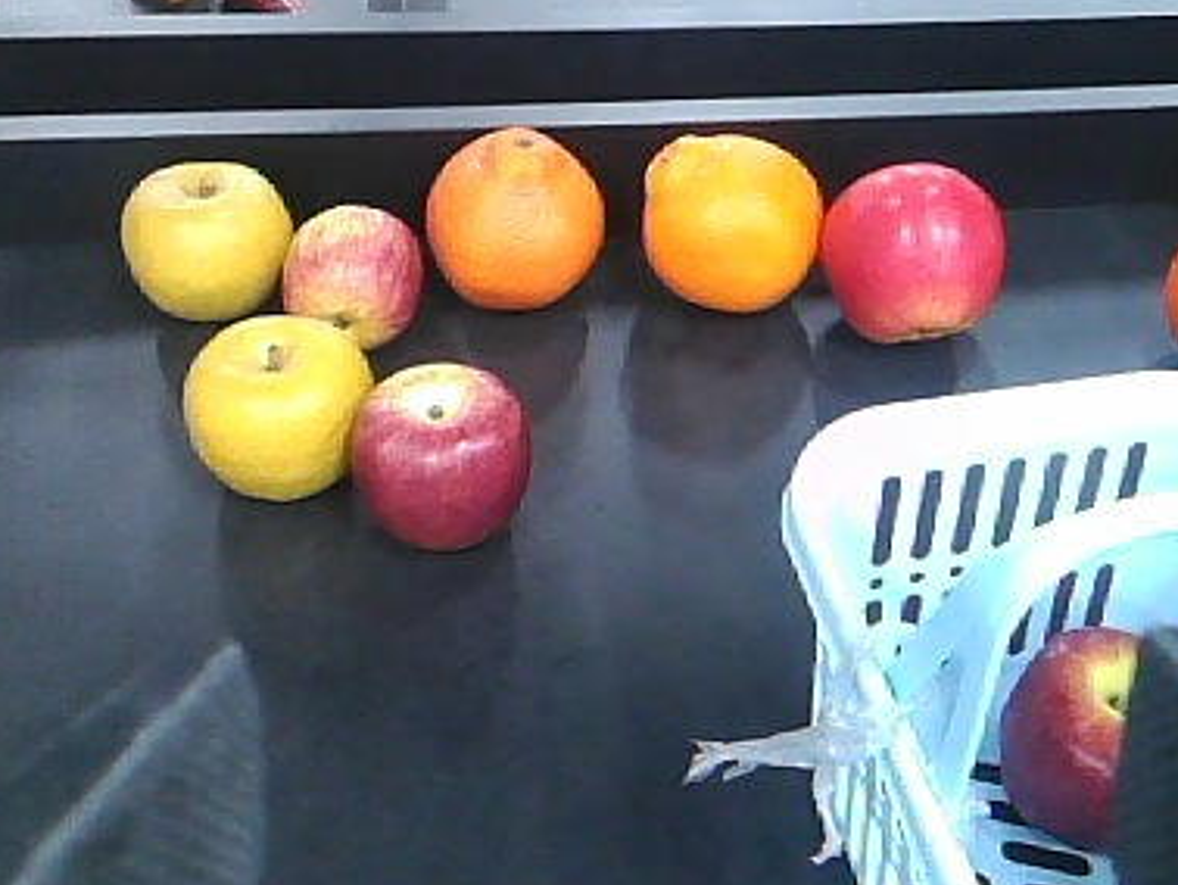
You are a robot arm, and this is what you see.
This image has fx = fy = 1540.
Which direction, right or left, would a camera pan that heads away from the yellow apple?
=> right
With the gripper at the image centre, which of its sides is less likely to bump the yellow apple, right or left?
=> right
